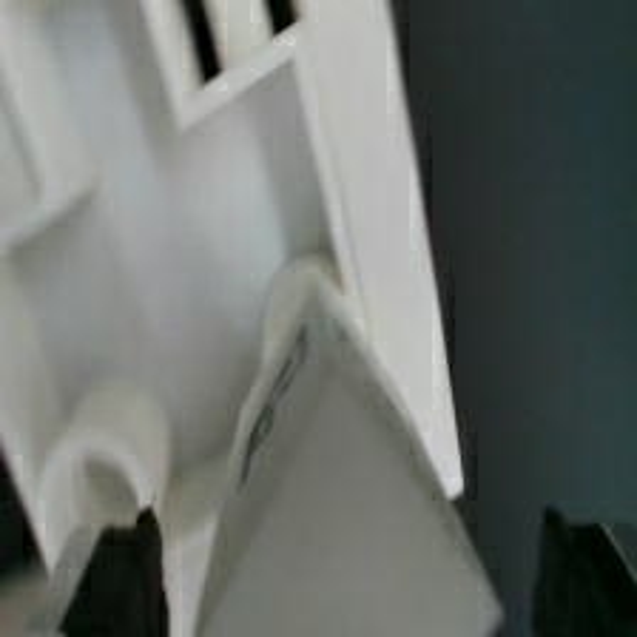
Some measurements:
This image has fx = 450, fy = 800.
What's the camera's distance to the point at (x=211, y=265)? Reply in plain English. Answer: About 150 millimeters from the camera.
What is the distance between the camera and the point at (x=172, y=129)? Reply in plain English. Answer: Looks like 141 millimeters.
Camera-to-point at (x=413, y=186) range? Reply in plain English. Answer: Looks like 126 millimeters.
